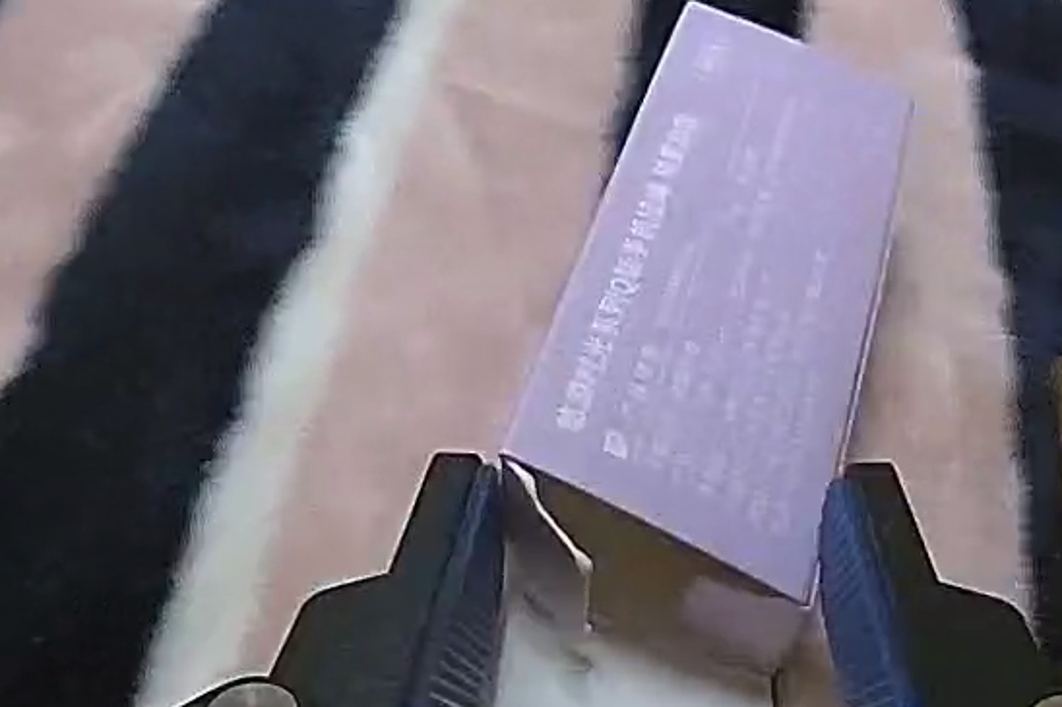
**Question:** What's the z-distance of the small purple carton from the camera? In centimetres, please.
**Answer:** 13.0 centimetres

**Question:** How wide should I open the fingers to get around the small purple carton? In centimetres, please.
**Answer:** 3.7 centimetres

